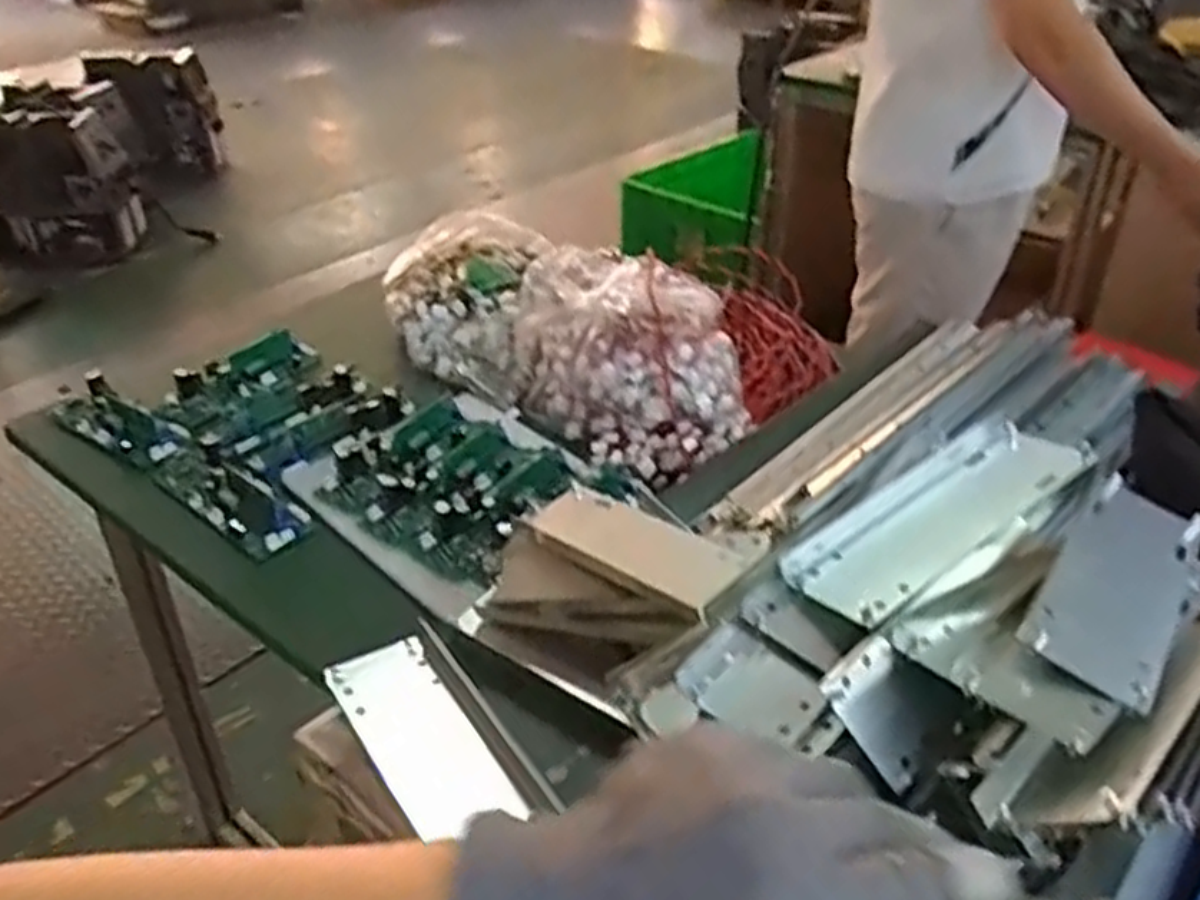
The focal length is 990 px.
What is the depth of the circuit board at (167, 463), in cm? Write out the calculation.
Endpoints: (74, 397), (292, 545)
Actual size ~ 24.7 cm
Size in pixels = sqrt((292 - 74)**2 + (545 - 397)**2) = 263 px
Depth = focal length * actual size / size in pixels = 990 * 24.7 / 263 = 93.0 cm
